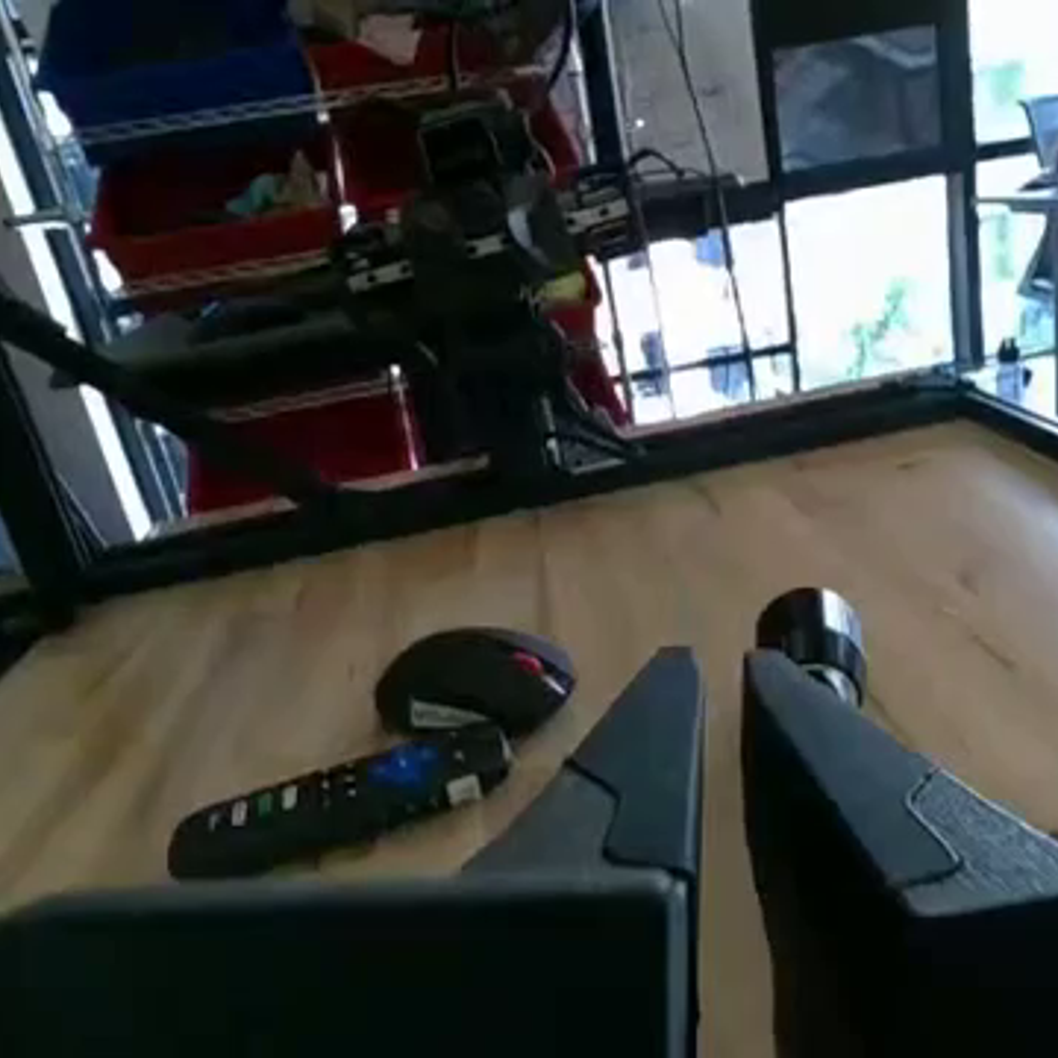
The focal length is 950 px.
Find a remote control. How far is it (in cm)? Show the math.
Position in the image: (339, 806)
Opposite edges: (169, 860), (508, 754)
Span in pixels = √((508 - 169)² + (860 - 754)²) = 355 px
Actual span ≈ 13.8 cm
Depth = focal length · actual span / span in pixels = 950 · 13.8 / 355 = 36.9 cm
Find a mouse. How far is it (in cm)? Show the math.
Position in the image: (477, 674)
Opposite edges: (380, 679), (571, 685)
Span in pixels = √((571 - 380)² + (685 - 679)²) = 191 px
Actual span ≈ 9.4 cm
Depth = focal length · actual span / span in pixels = 950 · 9.4 / 191 = 46.8 cm
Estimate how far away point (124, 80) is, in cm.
222.3
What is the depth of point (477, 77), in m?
2.224
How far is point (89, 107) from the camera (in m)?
2.235
